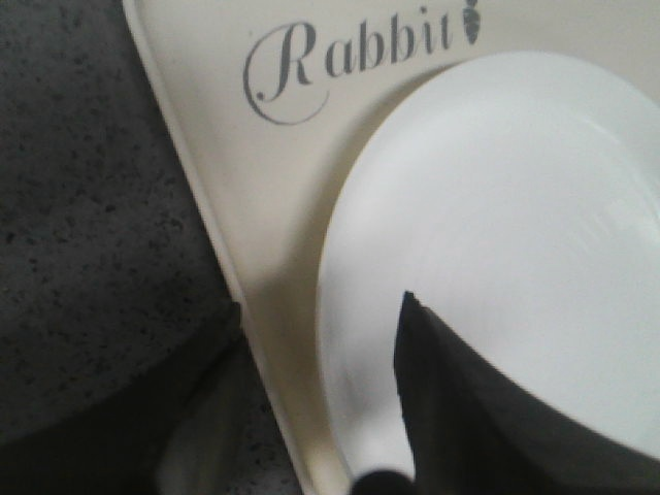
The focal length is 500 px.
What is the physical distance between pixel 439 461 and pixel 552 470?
0.037 metres

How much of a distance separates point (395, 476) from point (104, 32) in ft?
0.469

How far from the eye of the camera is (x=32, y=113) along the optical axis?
14.1 cm

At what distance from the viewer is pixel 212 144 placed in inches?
6.09

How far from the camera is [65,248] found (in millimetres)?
140

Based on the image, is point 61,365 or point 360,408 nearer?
point 61,365

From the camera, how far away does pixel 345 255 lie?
156 mm

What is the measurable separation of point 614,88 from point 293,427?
168 millimetres

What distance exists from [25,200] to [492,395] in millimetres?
127

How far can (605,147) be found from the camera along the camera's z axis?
20.5 centimetres

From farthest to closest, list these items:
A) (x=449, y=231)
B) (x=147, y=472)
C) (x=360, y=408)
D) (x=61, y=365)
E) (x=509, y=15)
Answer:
(x=509, y=15) > (x=449, y=231) > (x=360, y=408) > (x=61, y=365) > (x=147, y=472)

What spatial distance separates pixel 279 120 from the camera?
163 millimetres

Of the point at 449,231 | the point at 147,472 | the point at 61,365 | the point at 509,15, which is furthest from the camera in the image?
the point at 509,15

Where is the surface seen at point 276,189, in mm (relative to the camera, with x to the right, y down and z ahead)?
(-17, -11, 159)

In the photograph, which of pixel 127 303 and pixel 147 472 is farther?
pixel 127 303

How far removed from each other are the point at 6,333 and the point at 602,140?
21.4 cm

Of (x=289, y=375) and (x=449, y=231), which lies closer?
(x=289, y=375)

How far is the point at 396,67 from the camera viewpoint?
0.179 metres

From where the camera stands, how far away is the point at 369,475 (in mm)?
73

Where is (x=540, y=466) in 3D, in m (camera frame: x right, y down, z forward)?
(0.026, 0.030, 0.063)

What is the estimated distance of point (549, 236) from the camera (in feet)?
0.638

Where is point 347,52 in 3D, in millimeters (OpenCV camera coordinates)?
(6, -59, 173)
